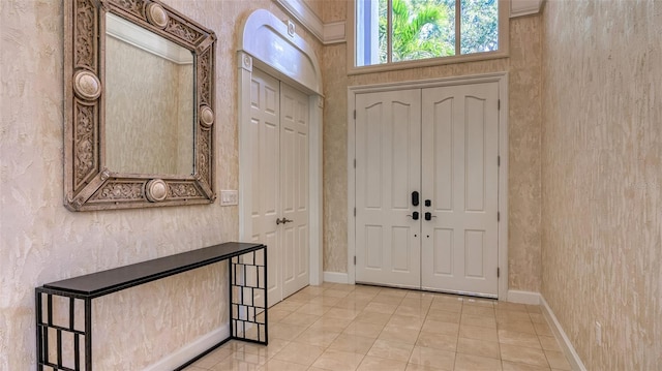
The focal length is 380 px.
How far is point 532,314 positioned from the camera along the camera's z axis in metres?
3.60

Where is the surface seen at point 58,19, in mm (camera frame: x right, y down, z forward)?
(-1301, -795, 1798)

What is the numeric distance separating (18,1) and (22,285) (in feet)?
4.08

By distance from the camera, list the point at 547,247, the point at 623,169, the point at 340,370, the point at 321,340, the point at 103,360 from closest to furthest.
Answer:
1. the point at 623,169
2. the point at 103,360
3. the point at 340,370
4. the point at 321,340
5. the point at 547,247

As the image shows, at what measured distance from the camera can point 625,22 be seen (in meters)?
1.71

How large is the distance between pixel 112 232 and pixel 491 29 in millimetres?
4112

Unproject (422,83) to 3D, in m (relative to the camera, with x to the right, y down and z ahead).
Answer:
(1.05, -1.17, 4.32)

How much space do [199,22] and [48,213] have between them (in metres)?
1.63

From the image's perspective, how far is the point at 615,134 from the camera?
1.82m

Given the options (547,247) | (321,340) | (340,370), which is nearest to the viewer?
(340,370)

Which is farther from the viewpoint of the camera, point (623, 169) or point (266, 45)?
point (266, 45)

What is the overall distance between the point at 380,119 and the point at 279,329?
103 inches

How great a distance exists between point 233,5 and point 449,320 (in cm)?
329

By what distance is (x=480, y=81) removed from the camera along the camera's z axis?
4.11m

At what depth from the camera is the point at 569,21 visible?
2.71 meters

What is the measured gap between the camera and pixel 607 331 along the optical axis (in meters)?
1.91

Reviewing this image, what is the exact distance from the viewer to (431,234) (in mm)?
4316

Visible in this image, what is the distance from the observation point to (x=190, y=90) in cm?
261

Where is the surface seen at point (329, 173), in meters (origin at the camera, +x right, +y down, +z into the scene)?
(-0.02, -0.16, 4.74)

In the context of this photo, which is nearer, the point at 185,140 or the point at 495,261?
the point at 185,140

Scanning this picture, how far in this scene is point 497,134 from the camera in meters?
4.04

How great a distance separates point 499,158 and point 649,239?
2668 millimetres

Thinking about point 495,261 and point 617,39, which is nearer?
point 617,39
